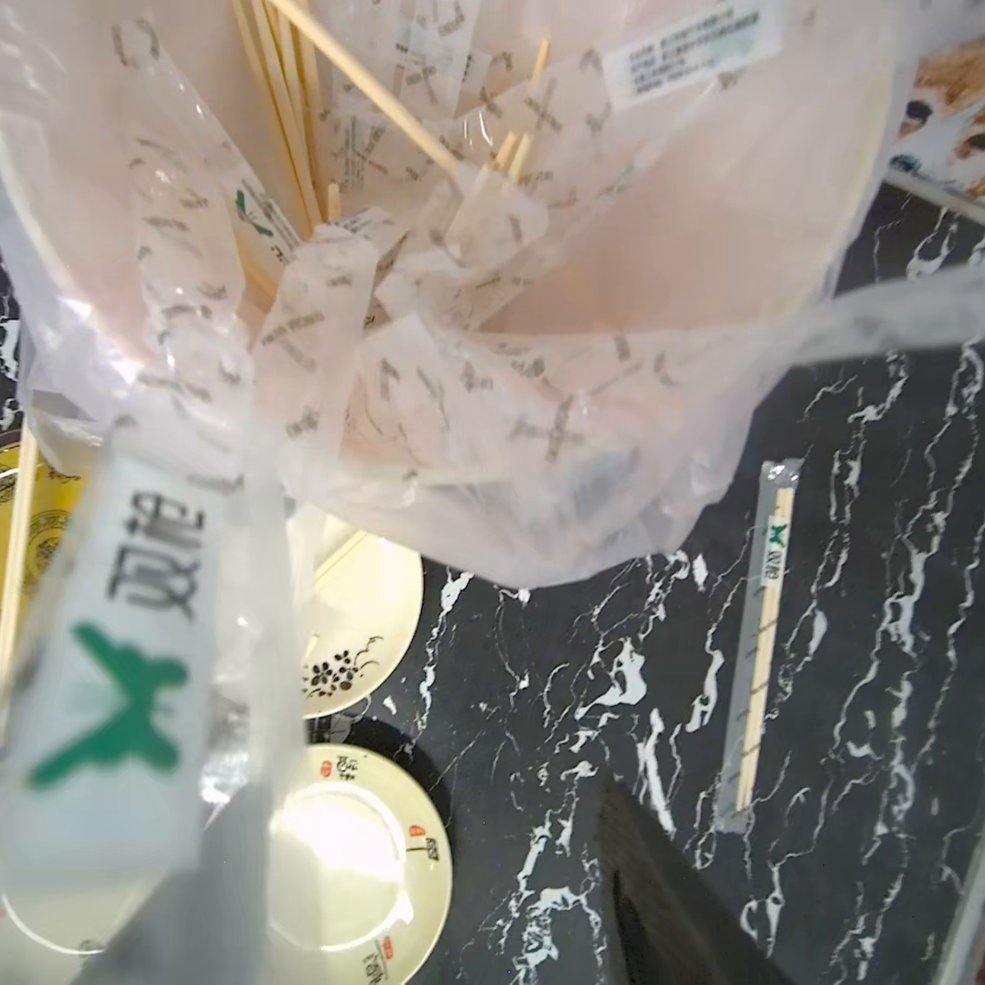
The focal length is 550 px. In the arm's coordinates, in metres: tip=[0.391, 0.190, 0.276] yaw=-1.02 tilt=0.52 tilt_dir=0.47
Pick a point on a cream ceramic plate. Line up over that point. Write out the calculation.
Cream ceramic plate: pixel (363, 867)
Going straight down, the gripper lands at: (428, 609)
Offset right in the image ≈ -0.040 m
Offset up in the image ≈ -0.151 m
Image right, in the arm's axes = (cos(yaw), sin(yaw)) = (cos(-1.02), sin(-1.02)) = (0.523, -0.852)
Image up, in the arm's axes = (-sin(yaw), cos(yaw)) = (0.852, 0.523)
Move = offset right × image right + offset up × image up = -0.040 × (0.523, -0.852) + (-0.151) × (0.852, 0.523) = (-0.150, -0.045) m
Target = tip + move = (0.391, 0.190) + (-0.150, -0.045) = (0.241, 0.145) m
Distance to move = √((-0.150)² + (-0.045)²) = 0.157 m
Lined up before moving (within 0.02 m)? 0.157 ≥ 0.02, so no
